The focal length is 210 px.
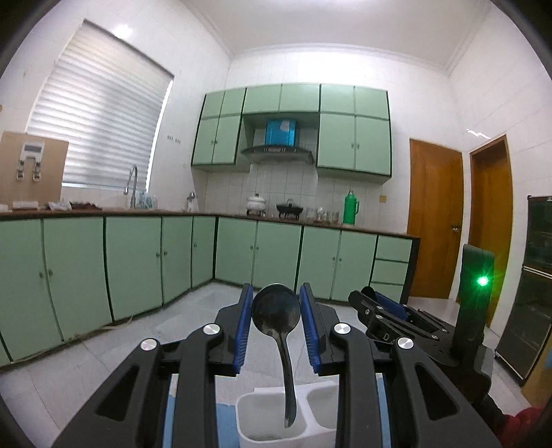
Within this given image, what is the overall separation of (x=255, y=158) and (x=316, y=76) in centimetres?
151.7

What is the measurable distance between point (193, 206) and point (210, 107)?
1298 mm

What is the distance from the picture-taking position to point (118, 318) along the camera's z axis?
1.025 meters

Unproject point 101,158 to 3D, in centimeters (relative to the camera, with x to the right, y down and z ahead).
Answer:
(-142.0, -62.7, 119.6)

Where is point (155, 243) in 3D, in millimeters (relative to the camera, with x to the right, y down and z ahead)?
(-867, 64, 1351)

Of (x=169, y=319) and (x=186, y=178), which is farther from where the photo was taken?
(x=186, y=178)

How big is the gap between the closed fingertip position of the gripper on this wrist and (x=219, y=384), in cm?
101.3

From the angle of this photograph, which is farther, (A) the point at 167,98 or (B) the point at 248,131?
(B) the point at 248,131

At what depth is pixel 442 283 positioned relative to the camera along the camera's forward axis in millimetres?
2063

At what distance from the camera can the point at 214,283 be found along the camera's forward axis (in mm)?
2256

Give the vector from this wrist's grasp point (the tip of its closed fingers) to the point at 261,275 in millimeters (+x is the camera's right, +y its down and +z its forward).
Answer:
(-147, 386, 2012)

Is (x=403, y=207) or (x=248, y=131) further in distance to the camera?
(x=248, y=131)

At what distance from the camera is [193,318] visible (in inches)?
55.77

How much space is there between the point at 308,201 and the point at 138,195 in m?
1.851

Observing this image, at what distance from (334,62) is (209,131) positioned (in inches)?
80.71

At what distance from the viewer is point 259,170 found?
2.600 meters

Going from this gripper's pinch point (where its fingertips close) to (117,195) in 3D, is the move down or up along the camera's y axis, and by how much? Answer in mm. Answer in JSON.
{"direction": "up", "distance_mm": 367}

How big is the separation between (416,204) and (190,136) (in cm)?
286.0

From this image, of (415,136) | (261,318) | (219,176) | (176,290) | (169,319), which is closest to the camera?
(261,318)

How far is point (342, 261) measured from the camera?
6.252ft

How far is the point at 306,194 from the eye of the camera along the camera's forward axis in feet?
8.089

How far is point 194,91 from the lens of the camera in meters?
2.064

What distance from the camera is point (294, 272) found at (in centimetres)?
204.1

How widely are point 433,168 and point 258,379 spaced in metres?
2.817

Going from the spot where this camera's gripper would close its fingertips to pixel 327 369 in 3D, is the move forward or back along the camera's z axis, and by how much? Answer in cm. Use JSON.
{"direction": "back", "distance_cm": 6.6}

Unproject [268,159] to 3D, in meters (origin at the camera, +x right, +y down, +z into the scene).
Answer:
(-0.078, -0.877, 2.338)

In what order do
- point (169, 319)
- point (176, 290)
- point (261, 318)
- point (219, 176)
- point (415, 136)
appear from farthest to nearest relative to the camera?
point (219, 176), point (415, 136), point (176, 290), point (169, 319), point (261, 318)
